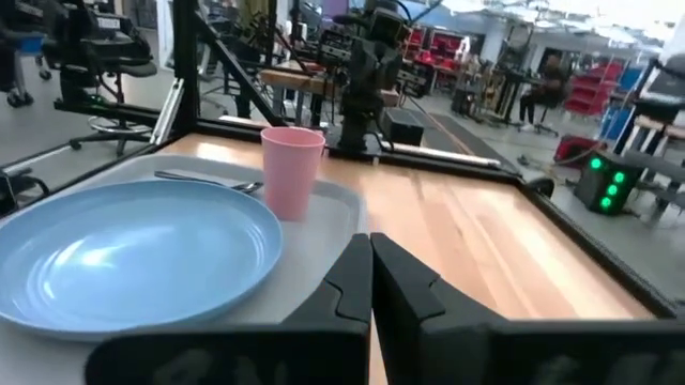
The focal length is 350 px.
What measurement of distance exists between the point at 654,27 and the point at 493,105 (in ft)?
6.835

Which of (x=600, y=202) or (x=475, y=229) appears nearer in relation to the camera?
(x=475, y=229)

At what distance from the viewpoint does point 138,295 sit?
0.955 ft

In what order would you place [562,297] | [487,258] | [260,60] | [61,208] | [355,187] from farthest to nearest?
[260,60] → [355,187] → [487,258] → [562,297] → [61,208]

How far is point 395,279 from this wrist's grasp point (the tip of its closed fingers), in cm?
3.4

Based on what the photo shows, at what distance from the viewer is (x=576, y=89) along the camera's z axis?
489.8 centimetres

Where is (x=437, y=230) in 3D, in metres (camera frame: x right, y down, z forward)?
(0.140, 0.060, 0.505)

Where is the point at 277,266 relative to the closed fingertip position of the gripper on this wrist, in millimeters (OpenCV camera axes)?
(-79, 63, 256)

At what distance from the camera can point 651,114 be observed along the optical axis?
3.237 meters

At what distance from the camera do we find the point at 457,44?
17.128 feet

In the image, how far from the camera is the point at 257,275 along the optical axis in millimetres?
332

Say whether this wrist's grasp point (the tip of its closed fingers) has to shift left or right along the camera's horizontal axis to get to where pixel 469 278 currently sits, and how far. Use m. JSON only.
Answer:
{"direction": "right", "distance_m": 0.141}

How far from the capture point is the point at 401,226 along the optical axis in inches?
19.70

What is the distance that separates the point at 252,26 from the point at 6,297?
2.212 metres

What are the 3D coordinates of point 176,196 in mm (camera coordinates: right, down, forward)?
(-209, 8, 428)

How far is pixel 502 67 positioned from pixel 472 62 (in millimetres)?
448

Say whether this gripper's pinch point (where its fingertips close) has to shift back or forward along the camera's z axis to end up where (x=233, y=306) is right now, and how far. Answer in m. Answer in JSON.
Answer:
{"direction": "forward", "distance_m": 0.173}

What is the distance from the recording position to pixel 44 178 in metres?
0.411

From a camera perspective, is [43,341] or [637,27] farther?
[637,27]

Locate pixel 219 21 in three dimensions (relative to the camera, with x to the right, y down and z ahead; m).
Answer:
(-0.754, -1.037, 2.095)

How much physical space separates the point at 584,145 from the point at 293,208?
501.5 cm

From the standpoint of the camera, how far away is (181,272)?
327 millimetres

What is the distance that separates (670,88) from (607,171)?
1.127 m

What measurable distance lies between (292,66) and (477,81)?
396.8 cm

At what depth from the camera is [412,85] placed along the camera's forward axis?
0.574 metres

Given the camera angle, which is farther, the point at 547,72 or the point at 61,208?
the point at 547,72

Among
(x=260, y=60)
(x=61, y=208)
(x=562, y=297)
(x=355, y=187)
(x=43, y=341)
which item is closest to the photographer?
(x=43, y=341)
